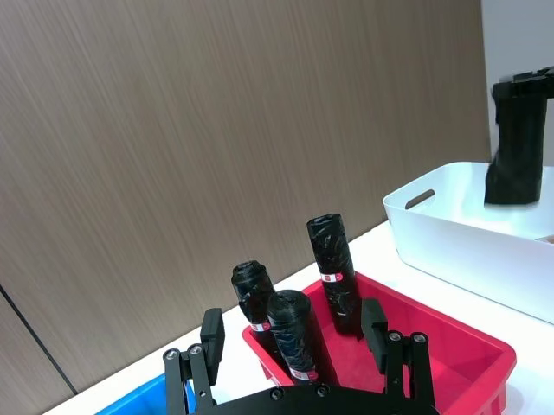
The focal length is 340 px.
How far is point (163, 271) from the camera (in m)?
0.540
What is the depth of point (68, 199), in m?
0.465
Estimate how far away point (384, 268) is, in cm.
58.7
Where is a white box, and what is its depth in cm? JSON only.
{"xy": [478, 246], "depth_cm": 42.2}
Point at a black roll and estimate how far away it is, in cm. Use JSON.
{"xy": [325, 229], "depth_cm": 42.5}
